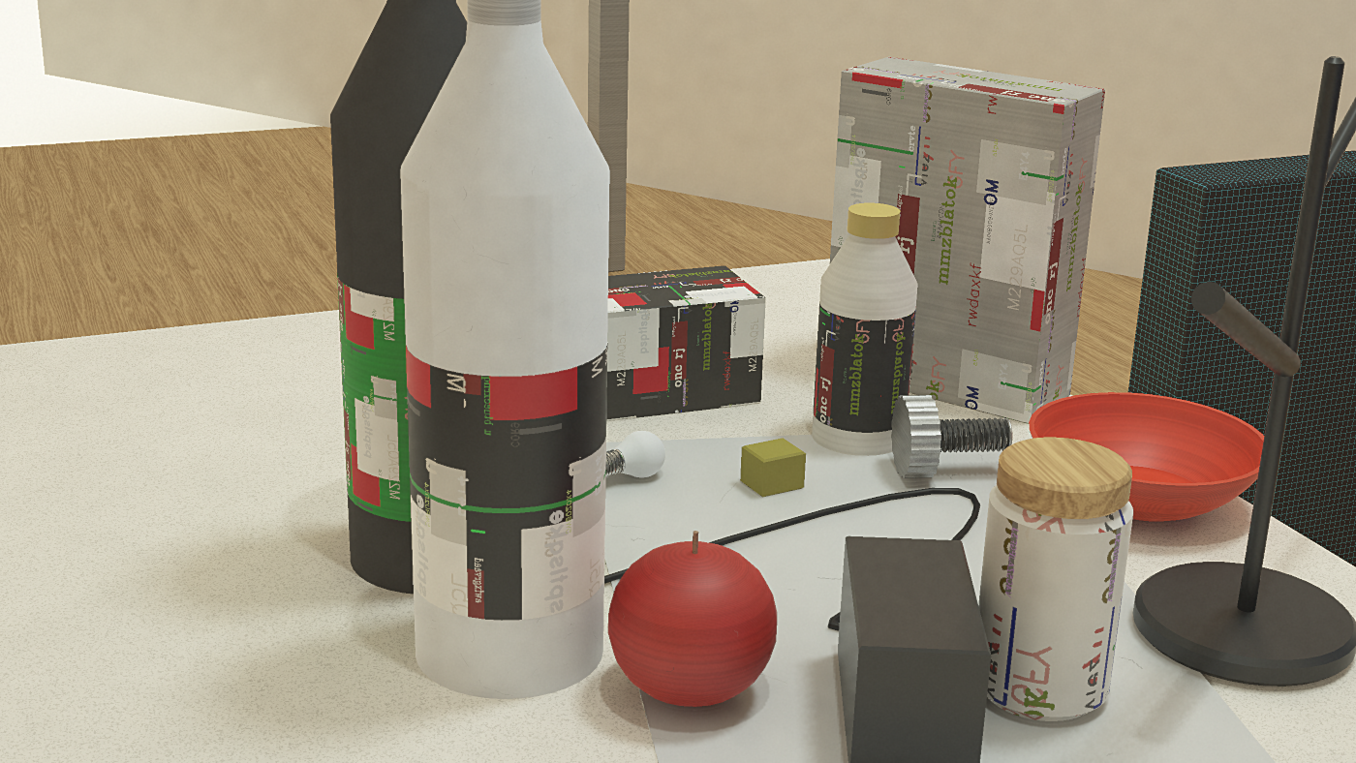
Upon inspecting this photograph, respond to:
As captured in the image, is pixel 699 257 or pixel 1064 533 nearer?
pixel 1064 533

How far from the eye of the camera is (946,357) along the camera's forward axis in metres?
1.13

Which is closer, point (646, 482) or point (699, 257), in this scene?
point (646, 482)

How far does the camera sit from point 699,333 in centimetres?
109.7

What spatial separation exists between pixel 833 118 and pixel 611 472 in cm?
354.2

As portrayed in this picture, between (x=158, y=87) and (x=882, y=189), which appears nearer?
(x=882, y=189)

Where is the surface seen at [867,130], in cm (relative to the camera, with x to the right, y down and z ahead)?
(11.9, -15.8, 111.6)

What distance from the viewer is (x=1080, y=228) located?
1103 mm

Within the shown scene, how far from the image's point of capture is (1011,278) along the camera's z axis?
1088mm

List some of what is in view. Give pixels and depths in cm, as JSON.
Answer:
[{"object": "bottle", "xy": [507, 368], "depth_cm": 73.6}, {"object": "bowl", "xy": [1161, 448], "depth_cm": 104.3}]

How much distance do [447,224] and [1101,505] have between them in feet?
0.97

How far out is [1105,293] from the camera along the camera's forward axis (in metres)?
4.03

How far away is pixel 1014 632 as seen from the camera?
30.33 inches

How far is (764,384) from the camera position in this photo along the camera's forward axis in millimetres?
1162

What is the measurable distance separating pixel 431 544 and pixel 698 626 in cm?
12.5

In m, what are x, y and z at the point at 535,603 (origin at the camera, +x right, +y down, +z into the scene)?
(-0.063, 0.098, 0.778)

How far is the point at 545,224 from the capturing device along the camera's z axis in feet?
2.35

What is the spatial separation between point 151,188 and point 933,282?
3875 mm
